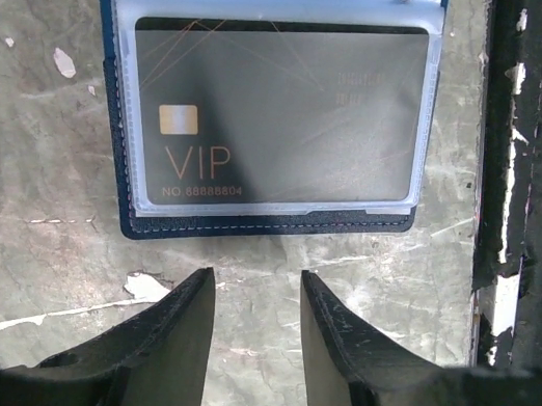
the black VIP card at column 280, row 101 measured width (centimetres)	5
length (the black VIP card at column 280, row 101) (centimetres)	8
